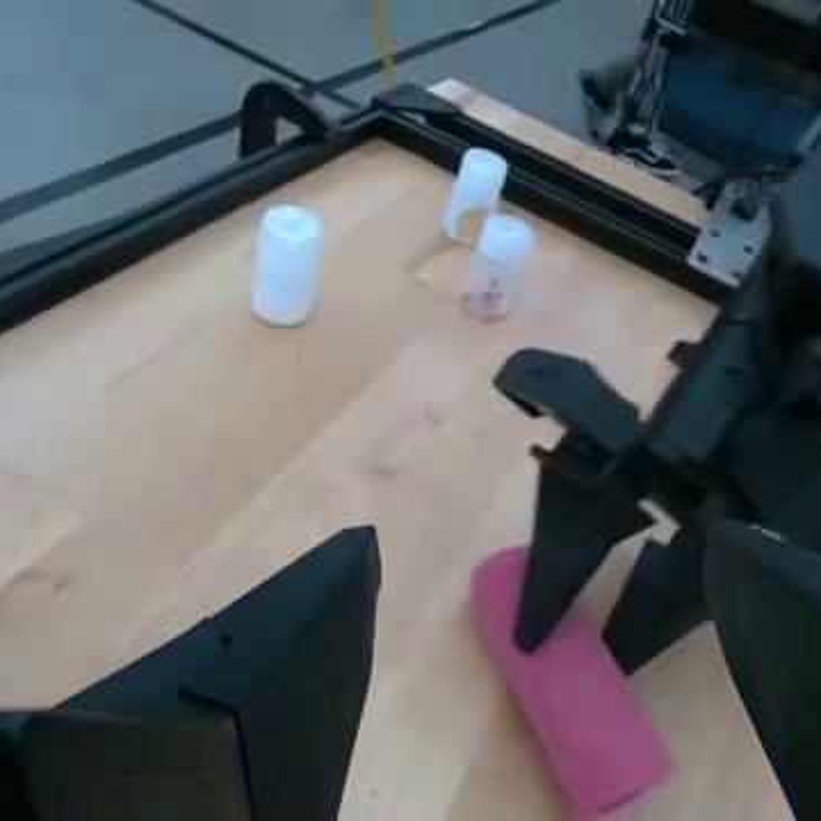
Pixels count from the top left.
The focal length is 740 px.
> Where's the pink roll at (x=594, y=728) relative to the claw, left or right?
Right.
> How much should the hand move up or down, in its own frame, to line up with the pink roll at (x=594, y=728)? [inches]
Down by 6.0 in.
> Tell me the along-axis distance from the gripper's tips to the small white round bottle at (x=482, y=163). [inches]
~17.3 in.
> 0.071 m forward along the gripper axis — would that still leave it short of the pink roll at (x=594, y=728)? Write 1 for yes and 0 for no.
1
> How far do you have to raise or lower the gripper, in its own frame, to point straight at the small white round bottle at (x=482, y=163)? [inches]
Up by 1.9 in.
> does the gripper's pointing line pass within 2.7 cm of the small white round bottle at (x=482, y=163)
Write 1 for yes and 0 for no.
0
